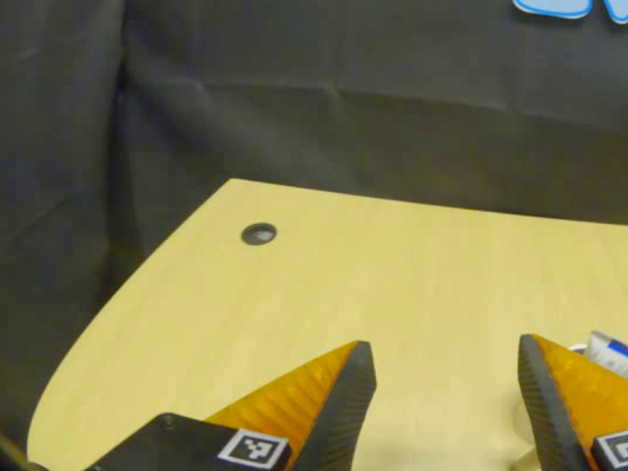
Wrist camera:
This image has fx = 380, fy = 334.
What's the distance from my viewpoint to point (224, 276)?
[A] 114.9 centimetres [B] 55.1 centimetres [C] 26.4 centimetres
B
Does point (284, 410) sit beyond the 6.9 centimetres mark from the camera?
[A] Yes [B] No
A
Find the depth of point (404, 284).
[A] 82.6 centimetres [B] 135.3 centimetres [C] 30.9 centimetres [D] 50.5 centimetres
D
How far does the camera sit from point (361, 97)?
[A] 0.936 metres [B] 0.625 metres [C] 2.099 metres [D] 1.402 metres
B
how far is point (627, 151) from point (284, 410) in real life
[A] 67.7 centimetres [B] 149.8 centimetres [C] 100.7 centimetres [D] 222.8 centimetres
A
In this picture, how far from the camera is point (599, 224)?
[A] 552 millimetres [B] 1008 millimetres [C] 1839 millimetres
A
